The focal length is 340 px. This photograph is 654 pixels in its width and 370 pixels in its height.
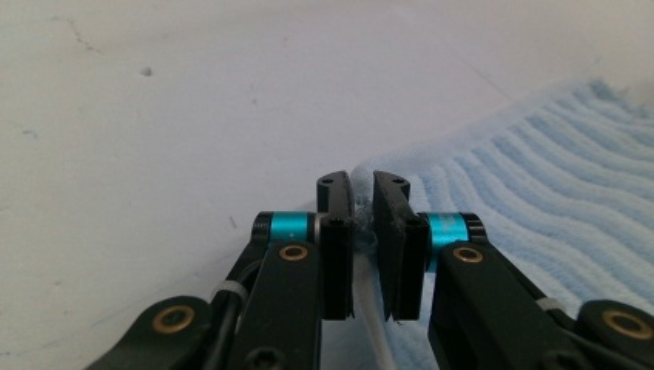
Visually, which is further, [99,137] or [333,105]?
[333,105]

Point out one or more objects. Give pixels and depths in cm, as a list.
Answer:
- towel [540,191]: 17.0 cm

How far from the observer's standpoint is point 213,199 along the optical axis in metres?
0.14

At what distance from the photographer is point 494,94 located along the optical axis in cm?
21.6

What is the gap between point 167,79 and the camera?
174mm

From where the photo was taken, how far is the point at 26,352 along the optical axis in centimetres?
9.8

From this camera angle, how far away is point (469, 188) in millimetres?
164

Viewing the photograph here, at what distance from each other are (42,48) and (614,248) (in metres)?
0.30

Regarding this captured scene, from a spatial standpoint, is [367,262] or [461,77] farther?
[461,77]

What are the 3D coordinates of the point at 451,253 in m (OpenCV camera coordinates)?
(0.026, 0.015, 0.071)

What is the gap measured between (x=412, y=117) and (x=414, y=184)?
47 millimetres

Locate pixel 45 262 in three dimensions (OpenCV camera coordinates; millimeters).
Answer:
(-96, 27, 113)

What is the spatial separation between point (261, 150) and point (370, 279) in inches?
3.16

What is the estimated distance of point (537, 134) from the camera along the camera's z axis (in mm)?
199

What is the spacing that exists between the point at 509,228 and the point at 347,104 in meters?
0.10

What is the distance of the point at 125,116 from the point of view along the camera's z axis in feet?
0.51

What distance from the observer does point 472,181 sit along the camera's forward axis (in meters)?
0.17

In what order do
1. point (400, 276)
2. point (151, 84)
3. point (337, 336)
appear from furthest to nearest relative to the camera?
point (151, 84)
point (337, 336)
point (400, 276)
